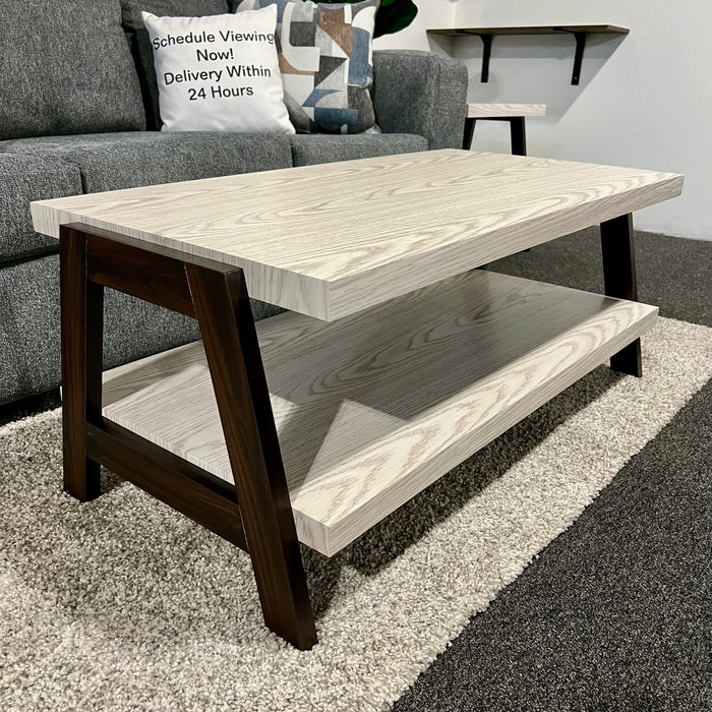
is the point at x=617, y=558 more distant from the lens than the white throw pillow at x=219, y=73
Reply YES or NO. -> NO.
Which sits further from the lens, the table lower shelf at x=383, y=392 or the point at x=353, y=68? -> point at x=353, y=68
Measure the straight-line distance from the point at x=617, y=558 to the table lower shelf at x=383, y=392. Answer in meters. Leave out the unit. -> 0.50
